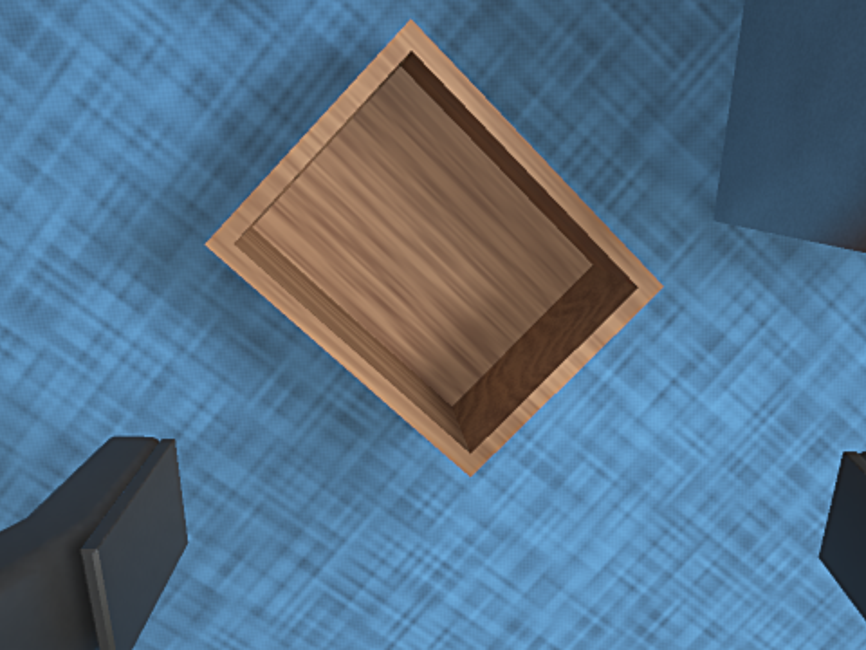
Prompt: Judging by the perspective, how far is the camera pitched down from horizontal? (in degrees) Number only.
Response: 75

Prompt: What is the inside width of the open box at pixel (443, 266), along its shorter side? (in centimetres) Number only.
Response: 5

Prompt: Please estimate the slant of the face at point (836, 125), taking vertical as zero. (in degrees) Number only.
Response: 0

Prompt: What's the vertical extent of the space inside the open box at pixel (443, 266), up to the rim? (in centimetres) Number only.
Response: 3

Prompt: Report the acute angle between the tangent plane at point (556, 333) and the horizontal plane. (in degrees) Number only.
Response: 90

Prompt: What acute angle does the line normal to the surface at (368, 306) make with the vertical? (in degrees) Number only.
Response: 0

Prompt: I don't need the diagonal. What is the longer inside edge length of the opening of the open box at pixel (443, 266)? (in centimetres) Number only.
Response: 6

